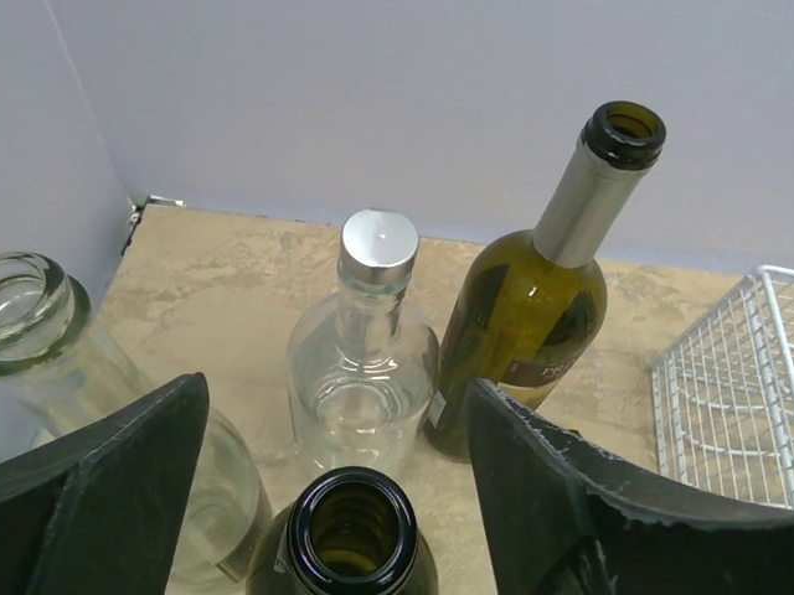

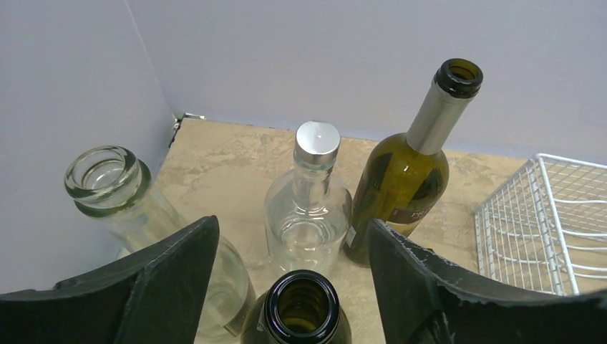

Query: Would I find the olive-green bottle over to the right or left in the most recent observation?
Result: Right.
